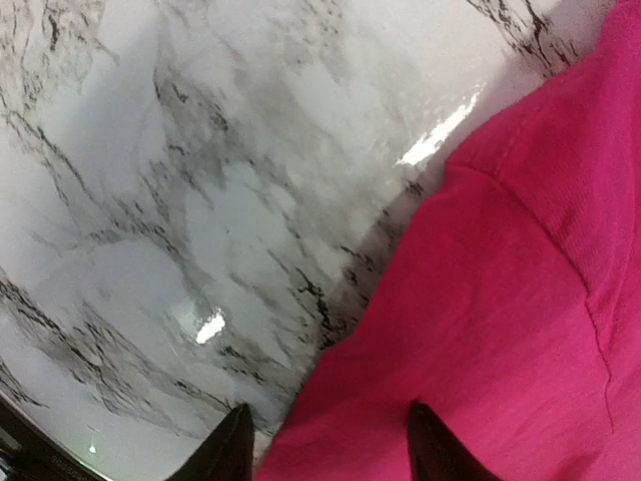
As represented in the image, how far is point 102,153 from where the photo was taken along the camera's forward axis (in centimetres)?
6.5

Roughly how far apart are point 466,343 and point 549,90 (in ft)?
0.21

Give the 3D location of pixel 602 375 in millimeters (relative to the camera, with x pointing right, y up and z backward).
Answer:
(100, -46, -88)

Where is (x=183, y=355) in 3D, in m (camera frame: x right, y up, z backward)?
(-0.039, -0.030, -0.084)

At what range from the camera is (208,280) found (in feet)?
0.25

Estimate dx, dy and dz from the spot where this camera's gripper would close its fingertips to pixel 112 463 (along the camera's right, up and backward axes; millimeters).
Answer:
(-95, -41, -13)

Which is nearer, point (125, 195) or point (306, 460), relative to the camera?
point (125, 195)

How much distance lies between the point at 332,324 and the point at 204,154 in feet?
0.16

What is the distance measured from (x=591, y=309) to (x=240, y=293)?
96 millimetres

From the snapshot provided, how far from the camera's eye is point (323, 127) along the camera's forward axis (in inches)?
2.59

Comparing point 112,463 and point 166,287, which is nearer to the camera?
point 166,287

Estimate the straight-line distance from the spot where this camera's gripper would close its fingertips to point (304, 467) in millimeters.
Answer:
25

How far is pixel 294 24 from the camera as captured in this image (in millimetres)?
58

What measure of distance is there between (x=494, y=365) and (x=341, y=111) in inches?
2.95

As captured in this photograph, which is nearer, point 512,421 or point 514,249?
point 514,249

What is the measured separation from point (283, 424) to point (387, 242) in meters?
0.07

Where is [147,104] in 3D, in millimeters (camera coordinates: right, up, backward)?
(-39, 31, -62)

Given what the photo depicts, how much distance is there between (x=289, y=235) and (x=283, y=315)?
0.79 inches

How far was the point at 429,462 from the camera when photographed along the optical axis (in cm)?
6.7

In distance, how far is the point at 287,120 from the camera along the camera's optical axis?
0.07m

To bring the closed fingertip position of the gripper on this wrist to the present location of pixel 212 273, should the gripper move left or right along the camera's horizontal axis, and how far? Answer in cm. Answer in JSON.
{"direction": "left", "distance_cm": 2.8}

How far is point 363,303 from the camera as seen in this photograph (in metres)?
0.08

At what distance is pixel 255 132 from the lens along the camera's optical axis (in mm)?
66

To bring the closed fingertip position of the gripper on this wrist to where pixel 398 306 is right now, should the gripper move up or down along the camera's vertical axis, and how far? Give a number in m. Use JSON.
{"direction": "up", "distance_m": 0.040}

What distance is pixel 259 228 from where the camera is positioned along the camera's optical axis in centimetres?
7.3
